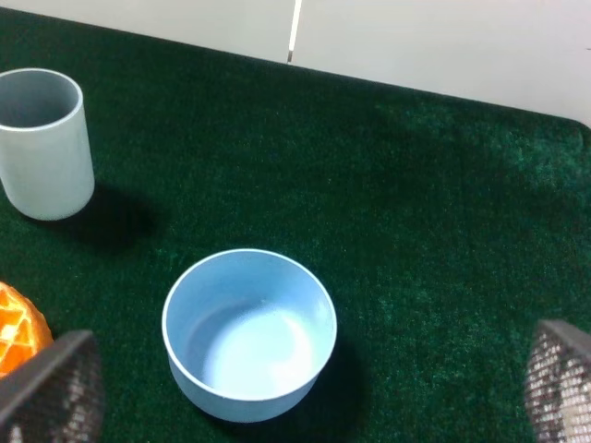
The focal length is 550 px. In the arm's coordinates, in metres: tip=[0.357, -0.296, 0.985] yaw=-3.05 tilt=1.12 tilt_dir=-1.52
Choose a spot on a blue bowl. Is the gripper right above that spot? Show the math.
Blue bowl: pixel (250, 332)
Going straight down, the gripper lands: below the image
Gap right in the image ≈ -0.018 m
Gap up in the image ≈ 0.162 m
Image right, in the arm's axes = (cos(yaw), sin(yaw)) = (cos(-3.05), sin(-3.05)) = (-0.996, -0.091)
Image up, in the arm's axes = (-sin(yaw), cos(yaw)) = (0.091, -0.996)
Move = gap right · image right + gap up · image up = -0.018 · (-0.996, -0.091) + 0.162 · (0.091, -0.996) = (0.033, -0.160) m
Goal = tip + move = (0.357, -0.296) + (0.033, -0.160) = (0.390, -0.456) m
Length of the move = √(0.033² + (-0.160)²) = 0.163 m
Lined up (within 0.02 m)? 0.163 ≥ 0.02, so no
